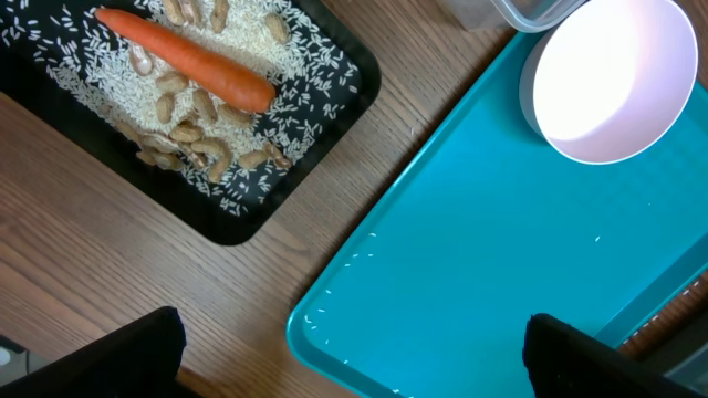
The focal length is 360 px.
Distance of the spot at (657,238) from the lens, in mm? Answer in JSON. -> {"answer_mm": 350}
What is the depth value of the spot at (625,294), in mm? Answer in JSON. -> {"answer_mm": 368}
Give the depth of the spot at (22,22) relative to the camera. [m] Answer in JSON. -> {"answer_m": 0.259}
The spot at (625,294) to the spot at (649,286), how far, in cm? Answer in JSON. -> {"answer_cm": 2.5}
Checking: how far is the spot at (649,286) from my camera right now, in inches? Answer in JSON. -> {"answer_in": 14.4}
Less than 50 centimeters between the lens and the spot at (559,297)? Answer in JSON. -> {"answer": true}
